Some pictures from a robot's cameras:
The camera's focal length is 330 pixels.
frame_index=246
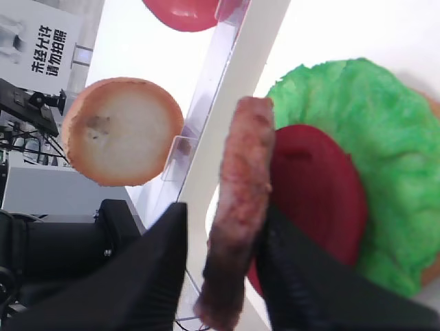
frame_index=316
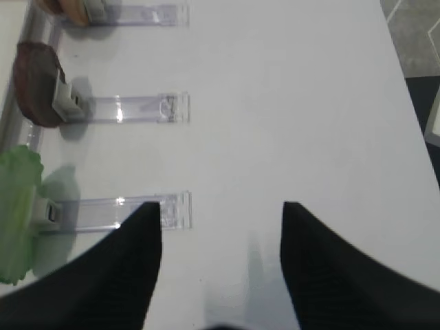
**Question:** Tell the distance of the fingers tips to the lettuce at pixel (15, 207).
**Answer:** 236mm.

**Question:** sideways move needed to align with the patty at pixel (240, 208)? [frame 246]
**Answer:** Right by 6mm.

